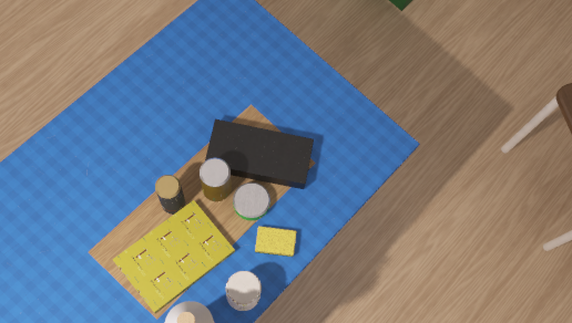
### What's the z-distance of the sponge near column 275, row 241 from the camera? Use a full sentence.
The scene depth at the sponge near column 275, row 241 is 1.47 m.

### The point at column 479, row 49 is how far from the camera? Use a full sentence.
The point at column 479, row 49 sits 2.45 m from the camera.

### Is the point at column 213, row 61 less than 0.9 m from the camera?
No.

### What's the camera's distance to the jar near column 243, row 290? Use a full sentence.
Measured from the camera, the jar near column 243, row 290 is 1.34 m away.

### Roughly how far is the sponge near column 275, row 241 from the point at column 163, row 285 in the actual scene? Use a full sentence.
From the sponge near column 275, row 241 to the point at column 163, row 285 it is 0.26 m.

